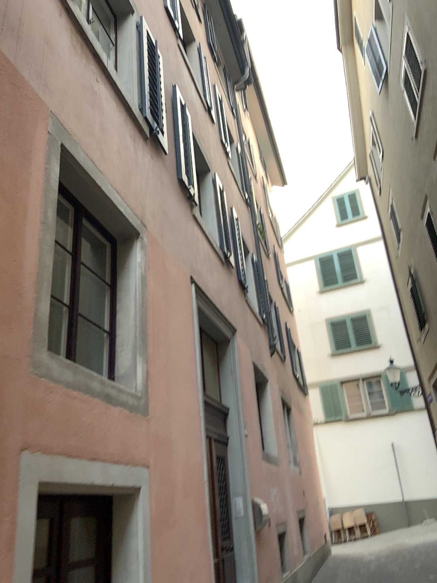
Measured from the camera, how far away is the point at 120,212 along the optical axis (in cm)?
347

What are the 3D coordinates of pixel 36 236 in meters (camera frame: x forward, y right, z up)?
(2.34, -0.88, 0.25)

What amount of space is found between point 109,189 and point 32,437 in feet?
5.80

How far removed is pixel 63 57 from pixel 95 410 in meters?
2.12

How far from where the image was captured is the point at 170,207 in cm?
470

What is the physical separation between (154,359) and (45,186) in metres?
1.54

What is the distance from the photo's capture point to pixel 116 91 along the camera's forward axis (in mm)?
3854

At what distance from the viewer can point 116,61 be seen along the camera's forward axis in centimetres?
449

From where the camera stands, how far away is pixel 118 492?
2709 millimetres

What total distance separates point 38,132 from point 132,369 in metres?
1.58

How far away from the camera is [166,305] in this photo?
4.00 metres

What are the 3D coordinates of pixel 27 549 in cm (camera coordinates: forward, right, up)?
(191, -75, -101)

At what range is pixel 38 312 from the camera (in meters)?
2.24

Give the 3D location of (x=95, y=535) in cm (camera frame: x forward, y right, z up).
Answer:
(270, -68, -135)

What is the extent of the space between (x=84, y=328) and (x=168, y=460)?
112 cm

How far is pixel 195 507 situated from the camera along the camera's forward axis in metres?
3.79

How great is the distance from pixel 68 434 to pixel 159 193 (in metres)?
2.65

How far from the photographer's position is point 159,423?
135 inches
